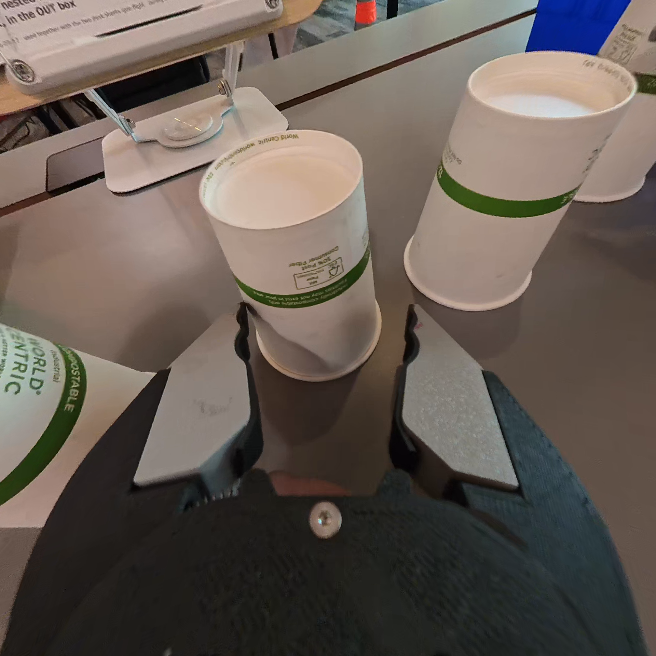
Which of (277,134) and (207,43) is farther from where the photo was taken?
(207,43)

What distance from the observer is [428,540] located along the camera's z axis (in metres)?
0.047

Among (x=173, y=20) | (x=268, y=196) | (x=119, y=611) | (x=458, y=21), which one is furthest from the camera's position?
(x=458, y=21)

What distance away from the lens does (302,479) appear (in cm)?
15.0

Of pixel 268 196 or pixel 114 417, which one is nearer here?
pixel 268 196

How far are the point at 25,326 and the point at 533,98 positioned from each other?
369 mm

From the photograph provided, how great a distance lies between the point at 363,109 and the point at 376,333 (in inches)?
12.67

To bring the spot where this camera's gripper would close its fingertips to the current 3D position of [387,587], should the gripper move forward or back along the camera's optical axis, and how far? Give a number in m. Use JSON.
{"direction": "back", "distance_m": 0.110}

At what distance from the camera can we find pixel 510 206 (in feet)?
0.431

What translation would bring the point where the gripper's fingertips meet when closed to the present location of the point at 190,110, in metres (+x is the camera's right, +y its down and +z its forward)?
(-0.193, -0.290, 0.234)

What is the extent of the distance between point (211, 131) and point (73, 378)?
0.354 metres

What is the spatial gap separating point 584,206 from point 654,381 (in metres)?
0.151

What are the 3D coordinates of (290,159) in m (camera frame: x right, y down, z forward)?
(-0.016, -0.070, 0.114)

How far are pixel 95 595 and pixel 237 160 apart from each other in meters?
0.133

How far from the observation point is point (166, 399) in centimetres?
7.8

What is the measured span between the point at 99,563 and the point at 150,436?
0.025 m

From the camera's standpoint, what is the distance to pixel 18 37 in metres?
0.189

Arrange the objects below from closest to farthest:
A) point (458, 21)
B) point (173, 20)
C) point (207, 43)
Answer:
1. point (173, 20)
2. point (207, 43)
3. point (458, 21)

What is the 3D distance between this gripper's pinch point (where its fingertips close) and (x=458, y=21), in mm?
621

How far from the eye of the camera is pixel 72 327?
22.1 centimetres

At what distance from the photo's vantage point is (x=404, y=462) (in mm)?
75

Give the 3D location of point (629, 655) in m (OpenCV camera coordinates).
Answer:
(0.043, 0.047, 0.039)

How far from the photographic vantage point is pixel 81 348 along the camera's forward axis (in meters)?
0.210

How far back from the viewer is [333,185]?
0.103 metres

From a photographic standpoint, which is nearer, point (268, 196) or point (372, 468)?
point (268, 196)

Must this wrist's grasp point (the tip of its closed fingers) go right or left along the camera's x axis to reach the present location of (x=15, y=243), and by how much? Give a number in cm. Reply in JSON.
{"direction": "left", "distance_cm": 32.4}

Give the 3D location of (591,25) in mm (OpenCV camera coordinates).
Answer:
(269, -308, 280)
